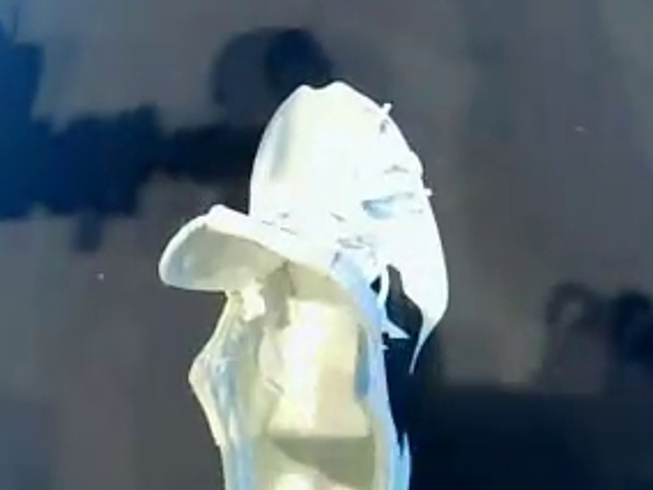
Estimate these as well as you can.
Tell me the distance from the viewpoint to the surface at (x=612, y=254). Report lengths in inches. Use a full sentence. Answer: From the viewpoint of this photo, the surface at (x=612, y=254) is 10.6 inches away.
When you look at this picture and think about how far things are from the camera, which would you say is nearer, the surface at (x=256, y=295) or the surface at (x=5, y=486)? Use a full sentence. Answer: Between the surface at (x=256, y=295) and the surface at (x=5, y=486), the one more in the foreground is the surface at (x=256, y=295).
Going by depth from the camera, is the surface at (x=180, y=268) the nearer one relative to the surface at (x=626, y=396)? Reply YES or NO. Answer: YES
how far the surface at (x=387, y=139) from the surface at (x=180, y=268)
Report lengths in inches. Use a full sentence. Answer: Taking depth into account, the surface at (x=387, y=139) and the surface at (x=180, y=268) are 5.7 inches apart.
